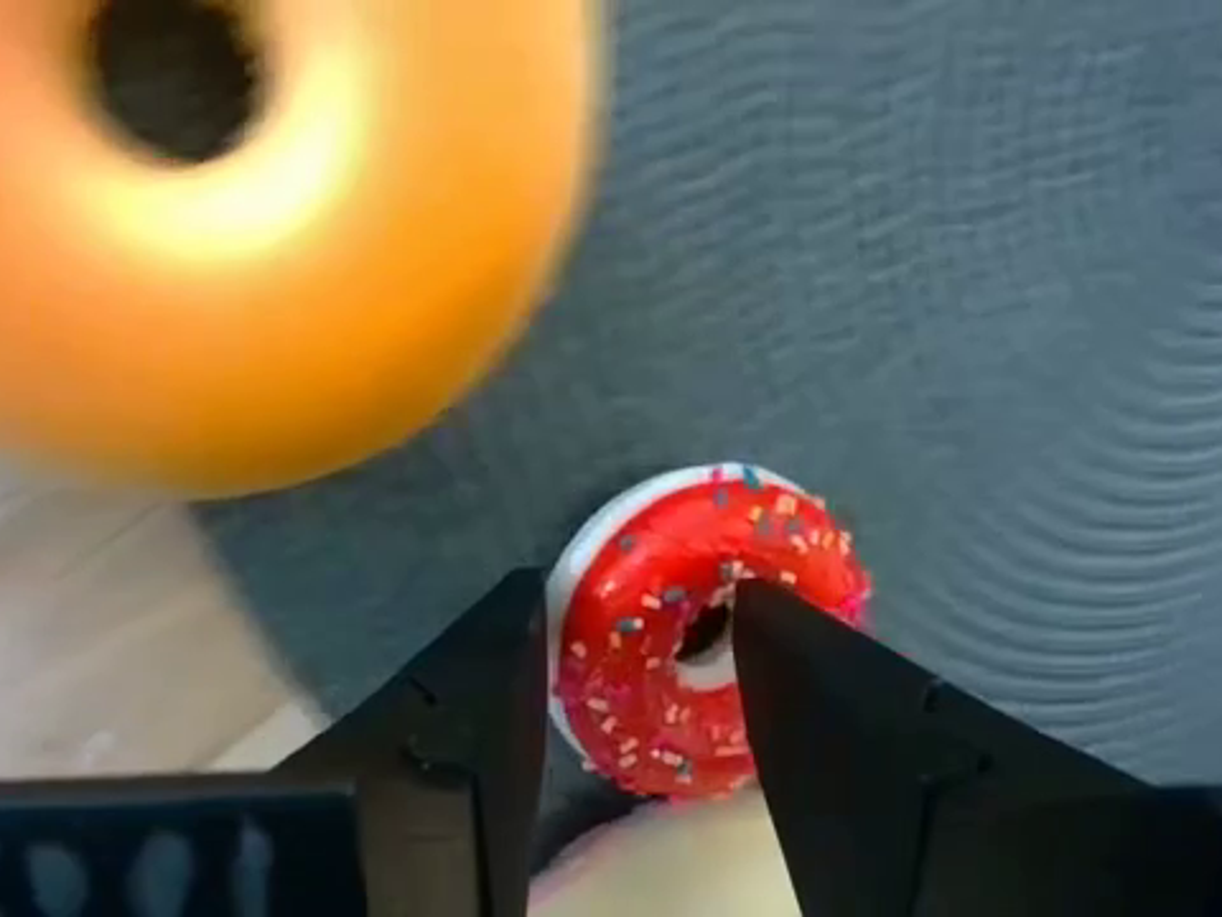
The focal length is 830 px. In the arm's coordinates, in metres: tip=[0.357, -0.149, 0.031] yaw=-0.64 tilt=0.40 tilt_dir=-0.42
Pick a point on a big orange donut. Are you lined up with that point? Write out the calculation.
Big orange donut: pixel (138, 230)
Going straight down, the gripper lands at: (653, 610)
Offset right in the image ≈ -0.054 m
Offset up in the image ≈ 0.049 m
Image right, in the arm's axes = (cos(yaw), sin(yaw)) = (cos(-0.64), sin(-0.64)) = (0.802, -0.597)
Image up, in the arm's axes = (-sin(yaw), cos(yaw)) = (0.597, 0.802)
Move = offset right · image right + offset up · image up = -0.054 · (0.802, -0.597) + 0.049 · (0.597, 0.802) = (-0.014, 0.072) m
Goal = tip + move = (0.357, -0.149) + (-0.014, 0.072) = (0.343, -0.077) m
Distance to move = √((-0.014)² + 0.072²) = 0.073 m
Lined up (within 0.02 m)? 0.073 ≥ 0.02, so no
